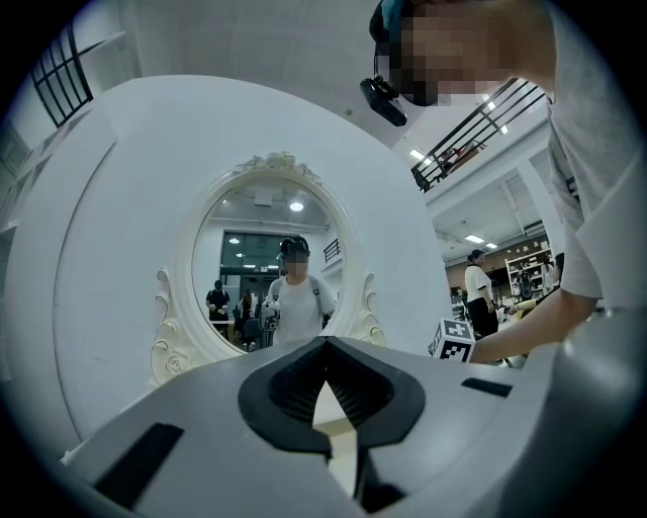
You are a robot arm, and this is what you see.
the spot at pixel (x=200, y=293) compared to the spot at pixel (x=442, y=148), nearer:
the spot at pixel (x=200, y=293)
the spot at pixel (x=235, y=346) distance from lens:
33 cm
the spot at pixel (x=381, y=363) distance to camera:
7 cm
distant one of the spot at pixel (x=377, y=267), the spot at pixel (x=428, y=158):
the spot at pixel (x=428, y=158)
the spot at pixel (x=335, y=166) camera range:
60 cm
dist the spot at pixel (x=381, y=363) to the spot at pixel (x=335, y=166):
70 cm
